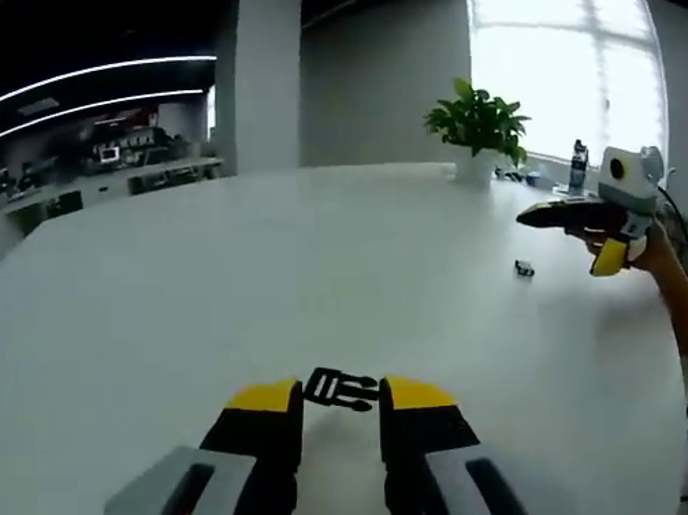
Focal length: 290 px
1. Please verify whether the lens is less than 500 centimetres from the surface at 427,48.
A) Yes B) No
A
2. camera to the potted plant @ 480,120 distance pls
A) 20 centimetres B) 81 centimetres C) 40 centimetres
B
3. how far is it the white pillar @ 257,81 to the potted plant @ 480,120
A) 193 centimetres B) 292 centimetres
B
